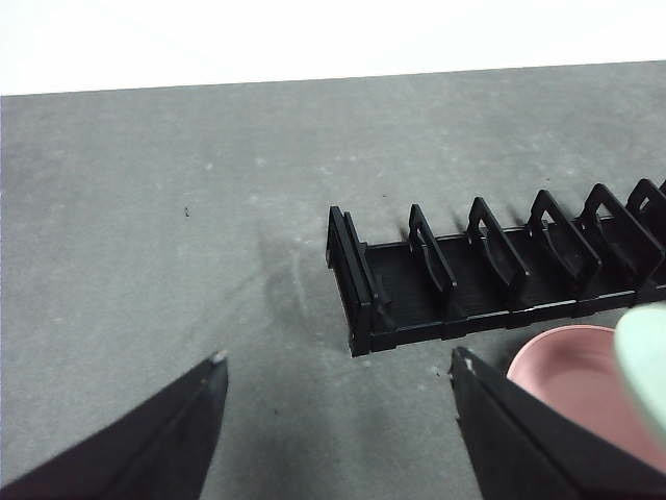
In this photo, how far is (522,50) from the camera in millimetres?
814

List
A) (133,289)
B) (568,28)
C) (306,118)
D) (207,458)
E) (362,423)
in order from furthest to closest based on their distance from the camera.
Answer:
(568,28) → (306,118) → (133,289) → (362,423) → (207,458)

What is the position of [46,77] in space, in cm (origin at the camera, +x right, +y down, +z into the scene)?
(-41.8, -24.6, 67.2)

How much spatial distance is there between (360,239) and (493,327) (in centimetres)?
17.0

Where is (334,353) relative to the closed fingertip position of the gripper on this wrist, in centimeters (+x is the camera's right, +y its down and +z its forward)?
(-0.7, 6.4, 30.8)

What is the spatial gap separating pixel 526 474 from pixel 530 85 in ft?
2.70

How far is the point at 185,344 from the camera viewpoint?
42.8 centimetres

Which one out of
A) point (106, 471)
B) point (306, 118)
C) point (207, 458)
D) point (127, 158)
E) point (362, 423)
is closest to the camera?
point (106, 471)

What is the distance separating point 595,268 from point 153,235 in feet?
1.45

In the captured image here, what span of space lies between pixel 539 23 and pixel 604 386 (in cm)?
61.9

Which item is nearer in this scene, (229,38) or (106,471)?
(106,471)

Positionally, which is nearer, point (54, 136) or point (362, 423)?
point (362, 423)

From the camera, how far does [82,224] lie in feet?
1.70

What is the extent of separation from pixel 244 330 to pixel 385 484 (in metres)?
0.18

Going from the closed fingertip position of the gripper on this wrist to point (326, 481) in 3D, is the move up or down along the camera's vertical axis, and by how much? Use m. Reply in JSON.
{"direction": "down", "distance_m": 0.145}

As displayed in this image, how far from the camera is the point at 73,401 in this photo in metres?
0.39

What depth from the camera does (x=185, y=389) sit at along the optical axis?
10.0 cm

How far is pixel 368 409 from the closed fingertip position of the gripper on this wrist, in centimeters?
29.5

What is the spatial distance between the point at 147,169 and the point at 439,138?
0.39 meters

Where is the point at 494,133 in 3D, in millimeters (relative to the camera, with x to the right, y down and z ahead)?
(224, -170, 690)

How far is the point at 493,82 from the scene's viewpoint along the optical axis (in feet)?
2.60

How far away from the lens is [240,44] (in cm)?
69.9

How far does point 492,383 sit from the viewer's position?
0.10 m

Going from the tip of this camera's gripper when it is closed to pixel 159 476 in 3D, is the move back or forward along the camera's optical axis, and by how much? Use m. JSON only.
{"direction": "back", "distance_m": 0.037}

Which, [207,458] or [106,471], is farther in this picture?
[207,458]

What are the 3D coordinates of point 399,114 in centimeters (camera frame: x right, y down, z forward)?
(8.7, -20.5, 70.8)

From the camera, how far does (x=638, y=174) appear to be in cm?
64.4
